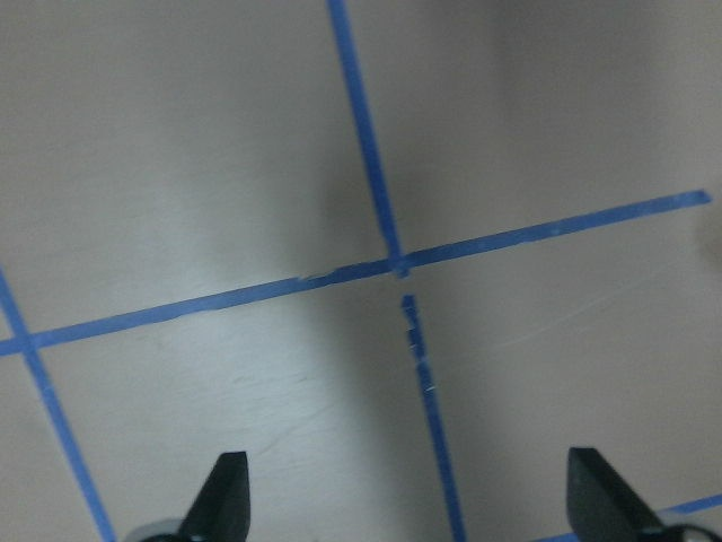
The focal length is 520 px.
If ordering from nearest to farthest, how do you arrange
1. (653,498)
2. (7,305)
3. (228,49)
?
1. (228,49)
2. (7,305)
3. (653,498)

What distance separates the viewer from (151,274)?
0.316 meters

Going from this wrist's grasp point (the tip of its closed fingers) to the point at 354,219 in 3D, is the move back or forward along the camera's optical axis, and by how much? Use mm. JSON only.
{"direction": "forward", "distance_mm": 159}

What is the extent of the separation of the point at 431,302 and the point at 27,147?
0.253m

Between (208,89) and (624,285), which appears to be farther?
(624,285)

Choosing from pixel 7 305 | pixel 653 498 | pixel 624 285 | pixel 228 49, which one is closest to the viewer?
pixel 228 49

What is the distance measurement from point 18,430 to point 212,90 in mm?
249

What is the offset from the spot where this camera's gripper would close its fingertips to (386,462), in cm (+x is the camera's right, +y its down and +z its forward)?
(0.2, 7.7, 20.6)

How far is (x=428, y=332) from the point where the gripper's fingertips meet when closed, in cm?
18.7

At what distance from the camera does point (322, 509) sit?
37.2 centimetres

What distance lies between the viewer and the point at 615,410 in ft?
1.230

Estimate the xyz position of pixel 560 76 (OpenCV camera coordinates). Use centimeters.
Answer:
(11.5, -11.5, 31.0)

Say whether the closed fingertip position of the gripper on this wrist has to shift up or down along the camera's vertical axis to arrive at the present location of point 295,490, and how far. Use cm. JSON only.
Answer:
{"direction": "down", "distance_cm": 9.6}

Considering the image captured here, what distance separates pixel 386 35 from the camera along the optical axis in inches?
11.58

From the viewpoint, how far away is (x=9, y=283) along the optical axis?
1.012 feet

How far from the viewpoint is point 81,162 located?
0.967 feet

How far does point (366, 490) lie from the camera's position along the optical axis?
0.372 metres

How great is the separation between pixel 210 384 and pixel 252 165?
5.65 inches

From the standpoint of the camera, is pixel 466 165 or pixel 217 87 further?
pixel 466 165

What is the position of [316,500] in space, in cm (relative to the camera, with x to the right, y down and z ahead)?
(-3.5, 16.4, 37.0)

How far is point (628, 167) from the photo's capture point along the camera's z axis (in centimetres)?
32.8

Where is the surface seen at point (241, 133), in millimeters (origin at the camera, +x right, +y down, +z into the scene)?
(-71, -78, 300)

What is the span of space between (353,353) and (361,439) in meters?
0.065

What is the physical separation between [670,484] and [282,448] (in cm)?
29.6

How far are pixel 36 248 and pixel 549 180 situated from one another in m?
0.311

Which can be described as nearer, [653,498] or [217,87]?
[217,87]

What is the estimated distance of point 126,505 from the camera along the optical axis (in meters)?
0.355
